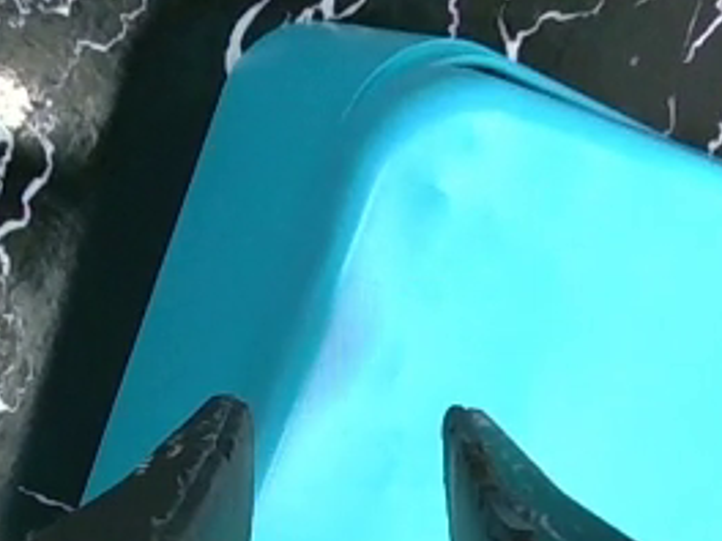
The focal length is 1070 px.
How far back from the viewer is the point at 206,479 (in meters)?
0.11

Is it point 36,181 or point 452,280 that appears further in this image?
point 36,181

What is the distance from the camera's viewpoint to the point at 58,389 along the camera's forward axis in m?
0.22

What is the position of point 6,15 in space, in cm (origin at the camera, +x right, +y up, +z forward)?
(-6.5, 4.7, 19.6)

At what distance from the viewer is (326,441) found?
171mm

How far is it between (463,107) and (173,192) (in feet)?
0.25

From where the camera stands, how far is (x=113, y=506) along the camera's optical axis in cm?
10.1

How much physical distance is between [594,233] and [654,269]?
1.7 cm

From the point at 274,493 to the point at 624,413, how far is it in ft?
0.23

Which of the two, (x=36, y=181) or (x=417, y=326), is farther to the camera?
(x=36, y=181)

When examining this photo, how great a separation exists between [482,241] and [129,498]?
0.09m

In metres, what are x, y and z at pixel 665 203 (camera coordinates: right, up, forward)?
(0.055, 0.012, 0.193)

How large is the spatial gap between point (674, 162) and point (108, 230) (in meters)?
0.11

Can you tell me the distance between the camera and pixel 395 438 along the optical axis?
0.580ft

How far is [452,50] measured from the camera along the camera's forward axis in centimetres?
17.8

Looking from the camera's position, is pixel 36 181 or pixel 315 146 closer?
pixel 315 146

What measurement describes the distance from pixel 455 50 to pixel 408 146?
23mm

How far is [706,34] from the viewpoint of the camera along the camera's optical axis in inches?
11.26

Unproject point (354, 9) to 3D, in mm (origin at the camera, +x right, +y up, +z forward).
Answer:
(-1, 56, 231)

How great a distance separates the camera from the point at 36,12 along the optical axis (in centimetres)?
19.9

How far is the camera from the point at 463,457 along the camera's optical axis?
0.412 ft
